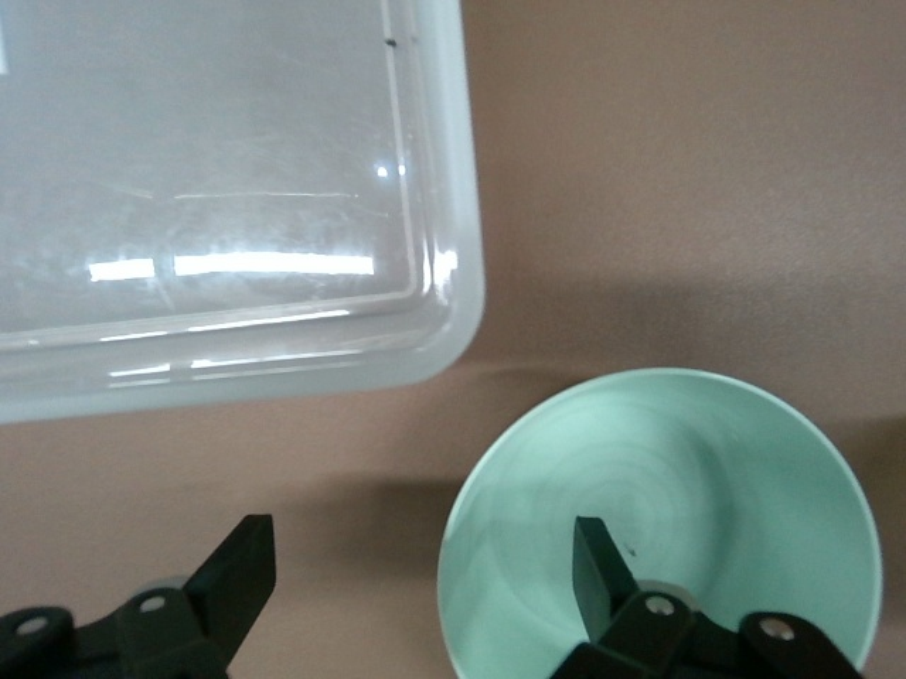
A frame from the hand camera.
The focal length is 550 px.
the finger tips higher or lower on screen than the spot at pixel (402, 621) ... higher
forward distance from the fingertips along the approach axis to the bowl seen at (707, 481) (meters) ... 0.024
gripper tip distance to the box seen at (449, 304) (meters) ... 0.102
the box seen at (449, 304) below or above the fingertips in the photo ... above
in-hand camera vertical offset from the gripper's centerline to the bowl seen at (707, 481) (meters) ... up: 0.013
